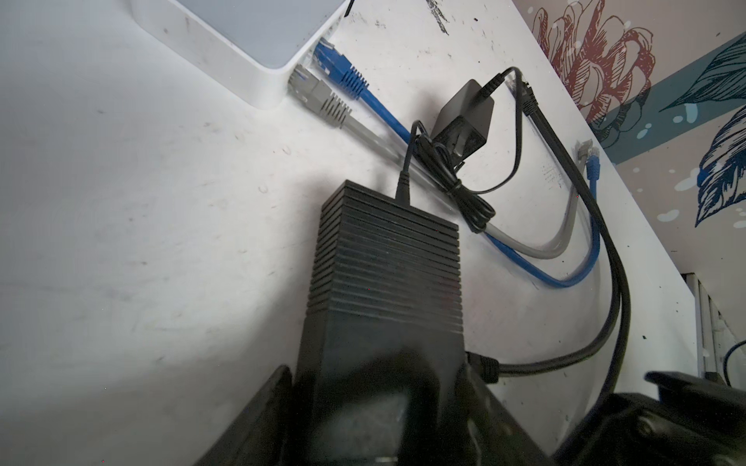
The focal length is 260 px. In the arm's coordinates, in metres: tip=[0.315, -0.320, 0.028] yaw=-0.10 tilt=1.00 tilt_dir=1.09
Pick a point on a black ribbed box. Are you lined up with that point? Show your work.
Black ribbed box: at (387, 262)
Going straight down, the gripper lands at: (369, 378)
Gap right in the picture ≈ 0.004 m
Gap up in the picture ≈ 0.039 m
Picture right, in the arm's axes = (cos(yaw), sin(yaw)) = (cos(-0.10), sin(-0.10)) = (0.995, -0.100)
Picture up, in the arm's axes = (-sin(yaw), cos(yaw)) = (0.100, 0.995)
Move = gap right * picture right + gap up * picture up = 0.004 * (0.995, -0.100) + 0.039 * (0.100, 0.995) = (0.008, 0.038) m
New position = tip + move = (0.315, -0.320) + (0.008, 0.038) = (0.323, -0.282) m
Distance to move = sqrt(0.008^2 + 0.038^2) = 0.039 m
Lined up (within 0.02 m)? 0.039 >= 0.02, so no
